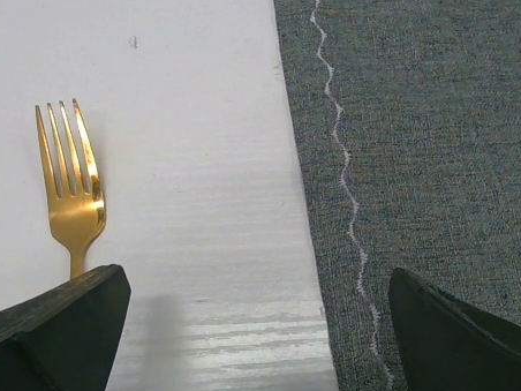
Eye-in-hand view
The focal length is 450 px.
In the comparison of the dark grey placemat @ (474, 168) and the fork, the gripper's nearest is the fork.
